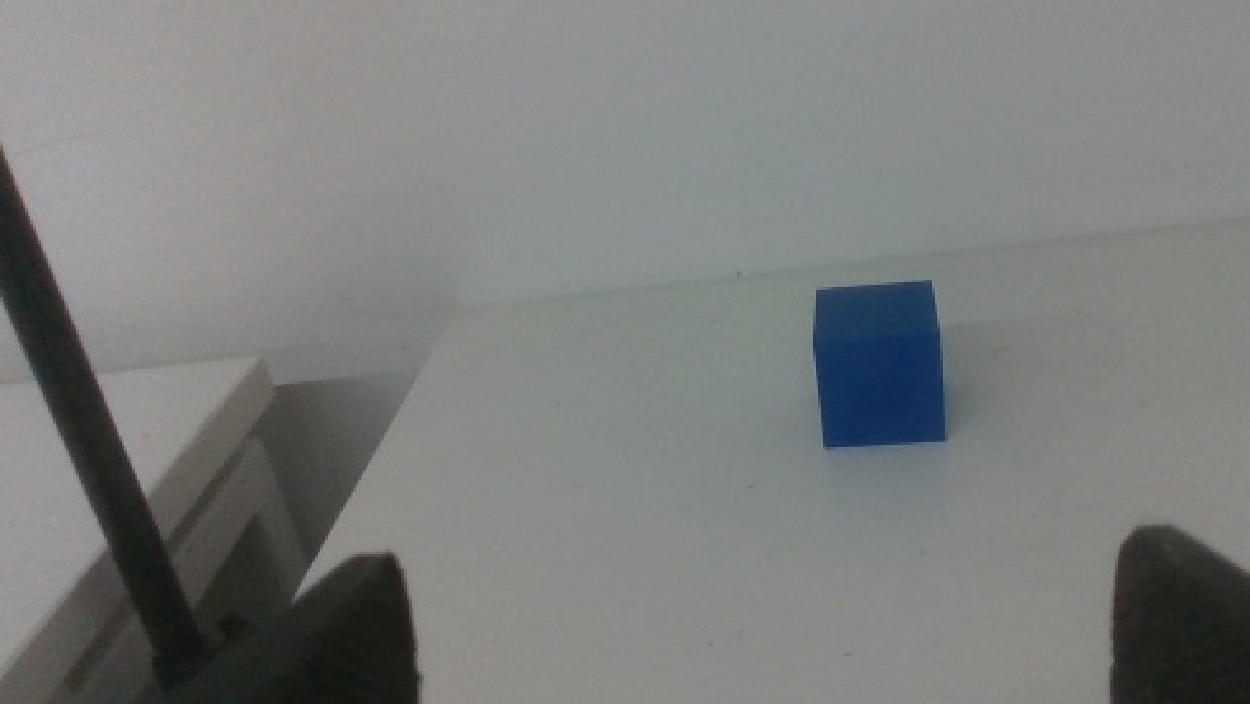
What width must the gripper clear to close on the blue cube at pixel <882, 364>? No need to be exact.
To grasp the blue cube at pixel <882, 364>, the gripper must open about 5 cm.
